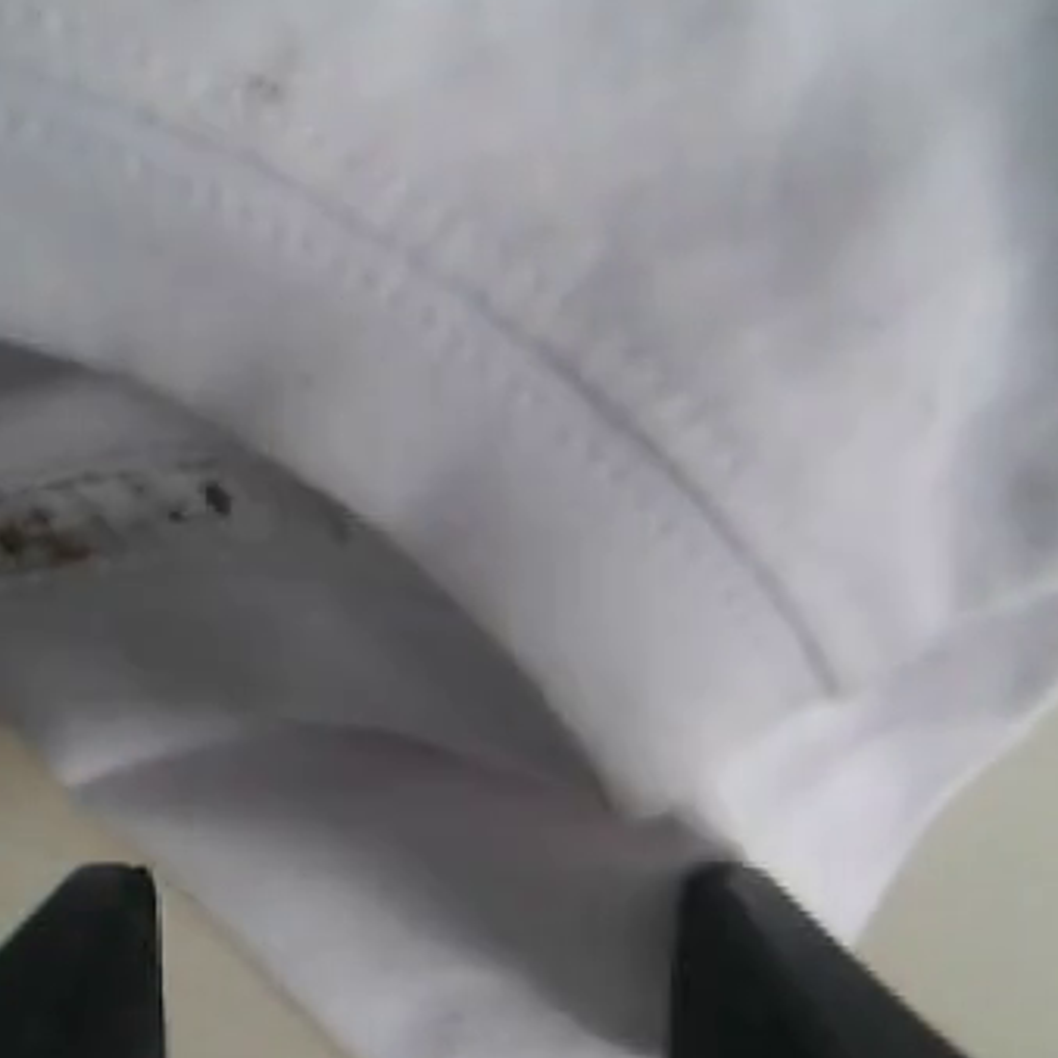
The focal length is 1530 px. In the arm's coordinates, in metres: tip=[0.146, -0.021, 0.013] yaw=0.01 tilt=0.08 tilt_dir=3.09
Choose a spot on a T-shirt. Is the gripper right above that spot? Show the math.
T-shirt: pixel (479, 956)
Going straight down, the gripper lands at: (444, 852)
Offset right in the image: about 0.004 m
Offset up in the image: about -0.011 m
Image right, in the arm's axes = (cos(yaw), sin(yaw)) = (cos(0.01), sin(0.01)) = (1.000, 0.010)
Image up, in the arm's axes = (-sin(yaw), cos(yaw)) = (-0.010, 1.000)
Move = offset right * image right + offset up * image up = 0.004 * (1.000, 0.010) + (-0.011) * (-0.010, 1.000) = (0.004, -0.011) m
Target = tip + move = (0.146, -0.021) + (0.004, -0.011) = (0.150, -0.032) m
Distance to move = sqrt(0.004^2 + (-0.011)^2) = 0.012 m
Lined up (within 0.02 m)? 0.012 < 0.02, so yes
